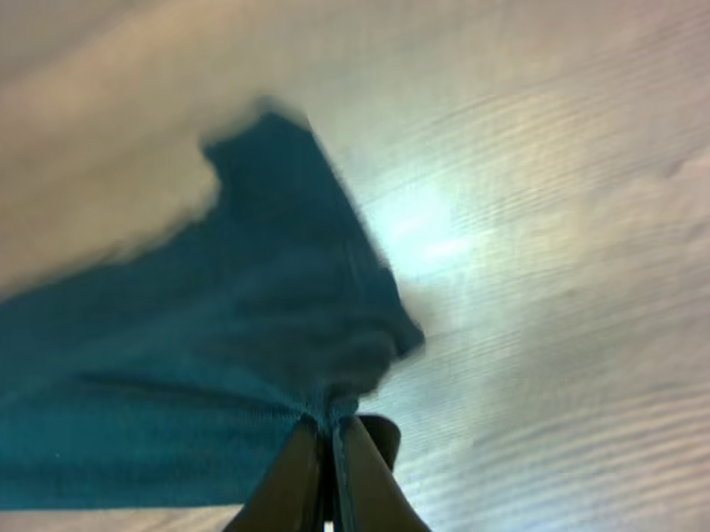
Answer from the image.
Q: Judging by depth only, is pixel <432, 269> nearer to the viewer than pixel <46, 291>? (yes/no)
A: yes
Q: Which is the closer of the two, pixel <450, 449> or pixel <122, 173>? Reply in plain English.
A: I'd say pixel <450, 449>.
Q: From the camera, how far is pixel <533, 433>? Reply in plain English.
A: Maybe 41.6 cm.
Q: Tell me how far into the scene pixel <530, 24> sits, measured from the camera. Reply in plain English.
A: It's 46.2 cm away.
Q: need distance pixel <46, 291> to pixel <122, 173>
Reply in plain English.
A: approx 16.0 cm
